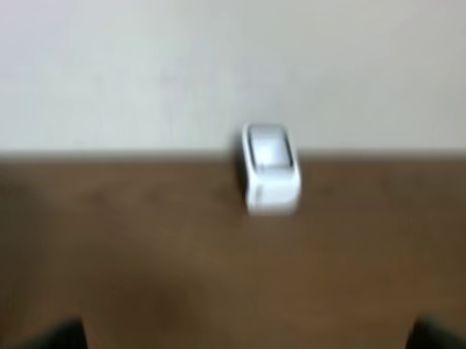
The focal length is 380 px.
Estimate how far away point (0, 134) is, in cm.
58.4
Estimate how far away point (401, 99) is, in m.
0.706
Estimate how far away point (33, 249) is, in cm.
50.4
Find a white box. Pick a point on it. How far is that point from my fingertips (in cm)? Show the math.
Where the fingertips would meet: pixel (240, 336), depth ~ 9.5 cm
White box: pixel (271, 162), depth ~ 61.4 cm
Ahead = object depth - fingertip depth = 61.4 - 9.5 = 51.9 cm
Right of the fingertips ~ 4.4 cm
Down from the fingertips ~ -9.8 cm
Straight-line distance = sqrt(ahead**2 + right**2 + down**2) = sqrt(51.9**2 + 4.4**2 + (-9.8)**2) = 53.0 cm
